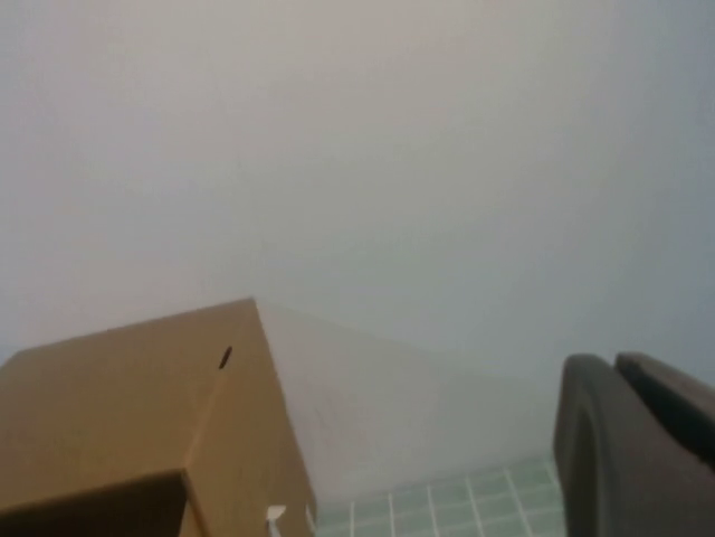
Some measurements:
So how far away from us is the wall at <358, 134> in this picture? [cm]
67.7
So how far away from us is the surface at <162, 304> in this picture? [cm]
74.5
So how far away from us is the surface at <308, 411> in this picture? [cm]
80.2
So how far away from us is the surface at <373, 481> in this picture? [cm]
83.7
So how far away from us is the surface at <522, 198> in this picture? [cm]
70.6
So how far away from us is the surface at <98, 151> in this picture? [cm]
68.2
